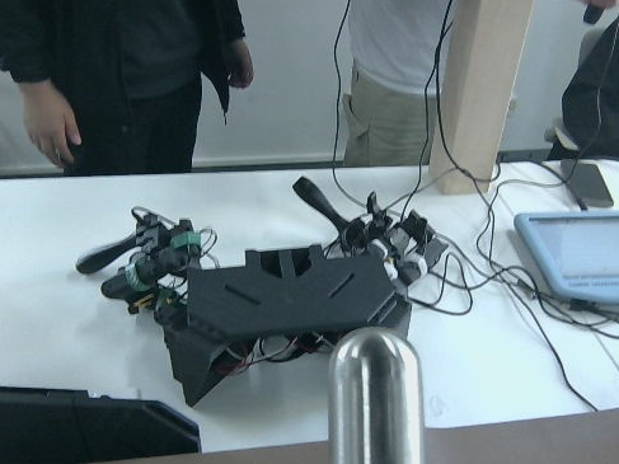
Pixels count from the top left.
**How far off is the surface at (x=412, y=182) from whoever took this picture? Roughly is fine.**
1157 mm

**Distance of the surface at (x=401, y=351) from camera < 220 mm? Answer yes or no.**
Yes

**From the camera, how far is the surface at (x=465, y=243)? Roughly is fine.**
1002 mm

